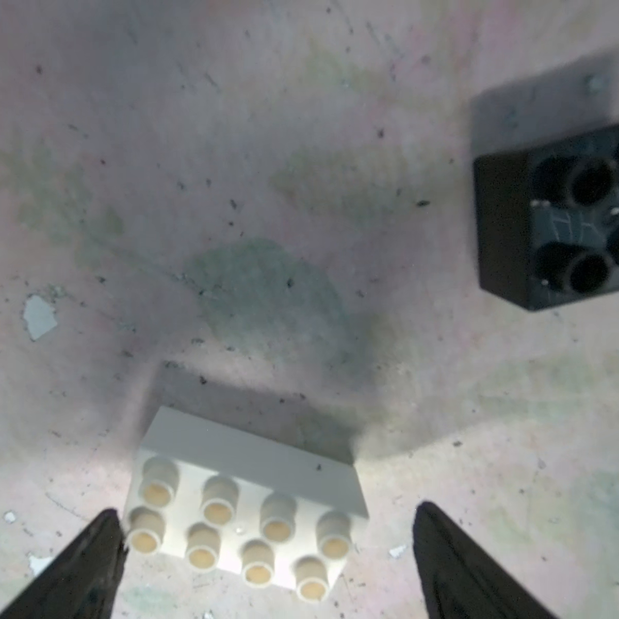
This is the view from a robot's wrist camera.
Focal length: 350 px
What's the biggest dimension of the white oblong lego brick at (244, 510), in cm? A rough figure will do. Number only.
6
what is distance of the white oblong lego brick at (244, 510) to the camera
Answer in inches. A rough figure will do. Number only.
4
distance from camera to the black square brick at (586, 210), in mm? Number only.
68
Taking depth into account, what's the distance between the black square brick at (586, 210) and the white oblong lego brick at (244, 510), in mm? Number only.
98
